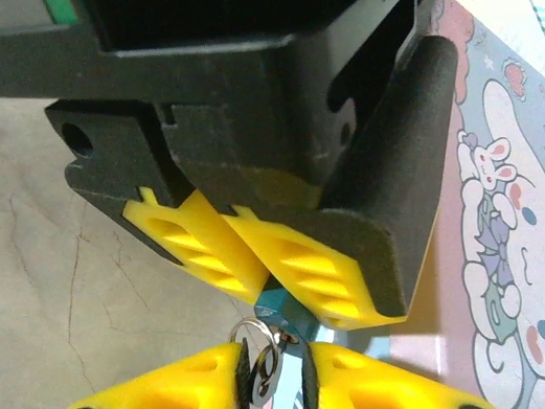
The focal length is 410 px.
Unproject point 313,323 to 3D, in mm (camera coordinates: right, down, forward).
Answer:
(10, 29, 99)

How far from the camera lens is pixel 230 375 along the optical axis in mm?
74

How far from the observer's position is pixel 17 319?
4.26 inches

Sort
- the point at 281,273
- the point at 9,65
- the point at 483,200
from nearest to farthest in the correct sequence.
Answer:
the point at 9,65, the point at 281,273, the point at 483,200

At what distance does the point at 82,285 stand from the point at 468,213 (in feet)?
0.36

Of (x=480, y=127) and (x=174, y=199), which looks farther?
(x=480, y=127)

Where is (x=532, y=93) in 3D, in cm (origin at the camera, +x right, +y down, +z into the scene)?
(10.0, -4.3, 15.8)

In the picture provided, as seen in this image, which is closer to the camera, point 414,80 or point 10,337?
point 414,80

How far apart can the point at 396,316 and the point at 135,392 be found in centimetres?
4.7

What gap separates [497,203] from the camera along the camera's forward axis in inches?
4.73

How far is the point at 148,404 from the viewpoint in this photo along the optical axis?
7.0 cm

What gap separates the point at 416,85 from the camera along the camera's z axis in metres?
0.07

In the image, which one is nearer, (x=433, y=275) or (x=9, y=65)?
(x=9, y=65)

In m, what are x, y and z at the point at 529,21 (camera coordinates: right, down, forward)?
(0.259, -0.185, 0.415)

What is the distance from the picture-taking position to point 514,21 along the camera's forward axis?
1.273ft

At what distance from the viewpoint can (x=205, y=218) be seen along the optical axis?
7.0 cm

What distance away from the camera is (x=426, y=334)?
9.2cm

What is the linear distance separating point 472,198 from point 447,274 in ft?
0.09

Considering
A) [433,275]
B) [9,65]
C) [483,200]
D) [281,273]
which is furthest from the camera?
[483,200]

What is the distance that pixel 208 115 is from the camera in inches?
1.66
